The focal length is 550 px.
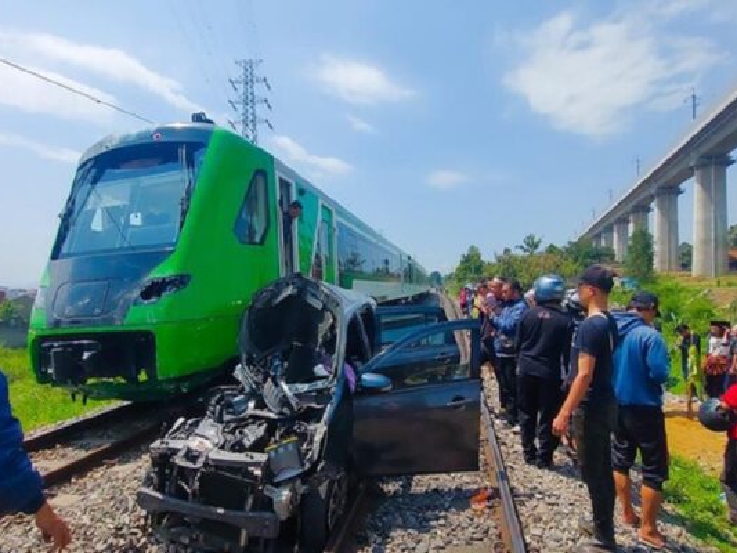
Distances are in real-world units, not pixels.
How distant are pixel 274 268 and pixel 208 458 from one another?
154 inches

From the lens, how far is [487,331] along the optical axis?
344 inches

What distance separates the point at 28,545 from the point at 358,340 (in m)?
3.08

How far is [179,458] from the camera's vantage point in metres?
3.50

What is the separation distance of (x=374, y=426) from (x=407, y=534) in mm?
844

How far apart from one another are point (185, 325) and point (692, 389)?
9034mm

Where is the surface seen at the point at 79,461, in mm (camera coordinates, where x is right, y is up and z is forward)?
(-2914, -1859, 5438)

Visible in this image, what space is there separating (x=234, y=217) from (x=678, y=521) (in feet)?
17.5

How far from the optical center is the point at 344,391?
437 cm

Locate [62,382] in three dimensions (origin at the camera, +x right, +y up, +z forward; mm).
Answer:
(-3298, -1140, 5815)

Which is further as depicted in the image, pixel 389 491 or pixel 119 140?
pixel 119 140

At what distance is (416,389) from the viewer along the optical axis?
4677 mm

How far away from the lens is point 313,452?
3.66 metres

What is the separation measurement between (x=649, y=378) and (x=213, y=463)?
314 centimetres

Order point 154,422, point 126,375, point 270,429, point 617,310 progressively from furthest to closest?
point 154,422 → point 126,375 → point 617,310 → point 270,429

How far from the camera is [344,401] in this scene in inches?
172

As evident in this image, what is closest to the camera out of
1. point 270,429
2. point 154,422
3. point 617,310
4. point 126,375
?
point 270,429

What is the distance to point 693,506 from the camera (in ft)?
17.5

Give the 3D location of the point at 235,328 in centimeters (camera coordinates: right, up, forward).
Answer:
(-155, -60, 635)

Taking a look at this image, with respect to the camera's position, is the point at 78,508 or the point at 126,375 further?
the point at 126,375

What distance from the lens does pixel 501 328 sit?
699 centimetres

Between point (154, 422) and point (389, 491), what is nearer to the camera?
point (389, 491)

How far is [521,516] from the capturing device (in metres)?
4.41
